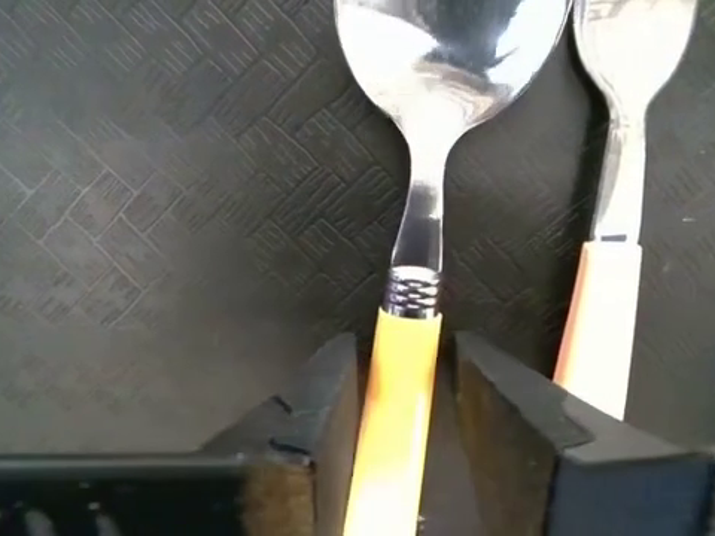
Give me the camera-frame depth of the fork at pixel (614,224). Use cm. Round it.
Close to 10 centimeters.
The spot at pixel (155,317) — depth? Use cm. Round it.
12 centimeters from the camera.
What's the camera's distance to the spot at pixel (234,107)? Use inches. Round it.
Around 4 inches.
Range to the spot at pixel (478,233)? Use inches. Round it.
4 inches, roughly.
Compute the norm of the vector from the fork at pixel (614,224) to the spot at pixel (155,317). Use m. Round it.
0.10 meters or so.
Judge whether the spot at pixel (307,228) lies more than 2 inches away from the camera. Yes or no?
Yes.
